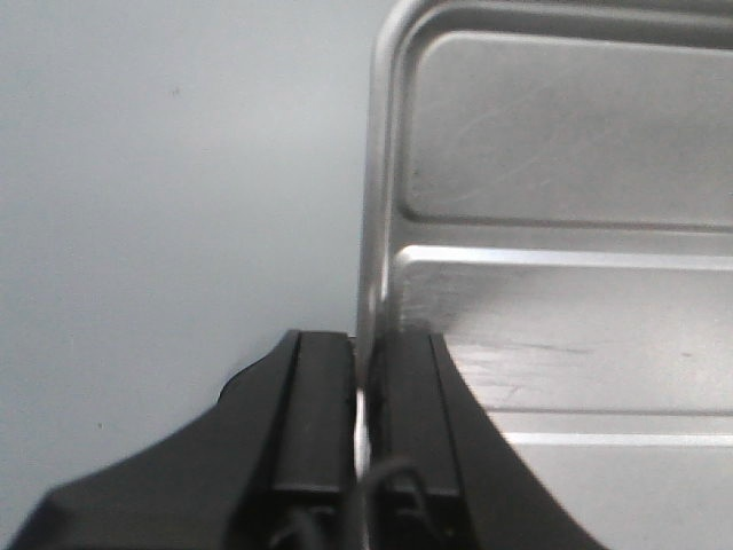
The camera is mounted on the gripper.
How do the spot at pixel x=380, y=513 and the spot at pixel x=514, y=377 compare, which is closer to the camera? The spot at pixel x=380, y=513.
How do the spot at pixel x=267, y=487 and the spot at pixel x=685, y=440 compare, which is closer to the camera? The spot at pixel x=267, y=487.
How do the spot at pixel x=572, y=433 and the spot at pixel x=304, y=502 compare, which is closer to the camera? The spot at pixel x=304, y=502.
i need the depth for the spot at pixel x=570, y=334 148mm.
